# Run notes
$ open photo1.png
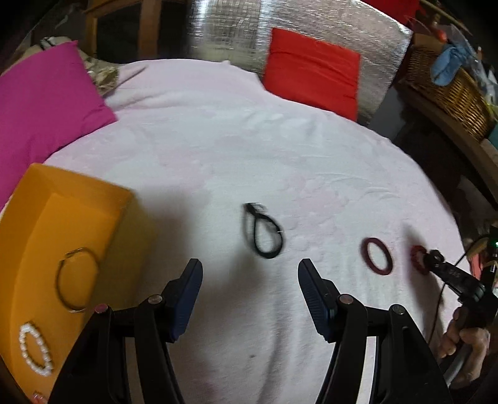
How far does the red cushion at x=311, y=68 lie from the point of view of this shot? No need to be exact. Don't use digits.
fifty-four centimetres
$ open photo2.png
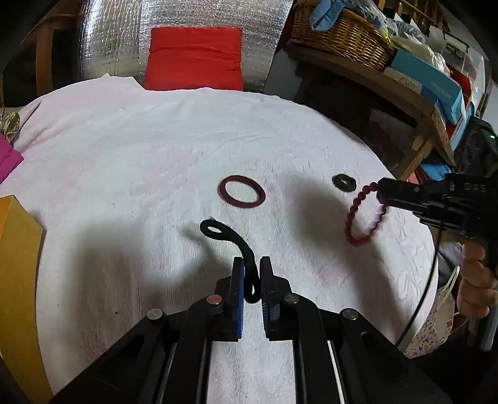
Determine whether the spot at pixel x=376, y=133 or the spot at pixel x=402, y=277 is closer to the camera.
the spot at pixel x=402, y=277
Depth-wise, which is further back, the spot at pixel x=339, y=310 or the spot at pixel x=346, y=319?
the spot at pixel x=339, y=310
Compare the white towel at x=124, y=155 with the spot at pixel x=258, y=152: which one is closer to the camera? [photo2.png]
the white towel at x=124, y=155
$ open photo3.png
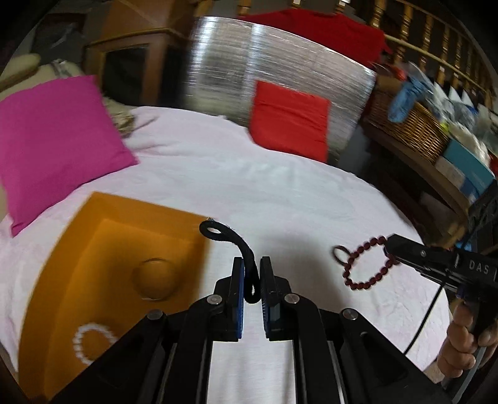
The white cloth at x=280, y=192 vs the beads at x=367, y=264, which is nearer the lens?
the beads
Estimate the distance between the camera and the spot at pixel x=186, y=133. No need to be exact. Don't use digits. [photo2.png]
twenty-nine centimetres
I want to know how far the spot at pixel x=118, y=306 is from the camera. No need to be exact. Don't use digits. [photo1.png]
ten centimetres
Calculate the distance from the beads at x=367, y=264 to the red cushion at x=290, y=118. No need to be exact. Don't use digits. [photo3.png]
seventy-three centimetres
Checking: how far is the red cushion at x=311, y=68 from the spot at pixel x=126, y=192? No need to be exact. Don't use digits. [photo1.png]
seventy-six centimetres
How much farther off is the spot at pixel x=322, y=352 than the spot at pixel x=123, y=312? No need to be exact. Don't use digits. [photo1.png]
six centimetres
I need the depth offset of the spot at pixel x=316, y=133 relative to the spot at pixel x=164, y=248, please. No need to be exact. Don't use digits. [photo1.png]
twenty centimetres
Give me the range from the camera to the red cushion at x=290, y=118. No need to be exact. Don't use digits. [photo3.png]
eighty-one centimetres
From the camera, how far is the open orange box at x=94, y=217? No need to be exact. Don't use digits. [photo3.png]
twenty-three centimetres
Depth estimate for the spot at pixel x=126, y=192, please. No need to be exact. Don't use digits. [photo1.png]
eleven centimetres
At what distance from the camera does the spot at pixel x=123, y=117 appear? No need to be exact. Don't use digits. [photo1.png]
thirty-three centimetres
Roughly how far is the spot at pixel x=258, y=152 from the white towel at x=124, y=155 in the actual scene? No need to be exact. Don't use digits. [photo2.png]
twenty-one centimetres
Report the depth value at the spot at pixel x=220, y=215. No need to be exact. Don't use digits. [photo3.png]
thirty-five centimetres
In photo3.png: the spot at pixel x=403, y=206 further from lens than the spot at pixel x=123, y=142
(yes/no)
yes
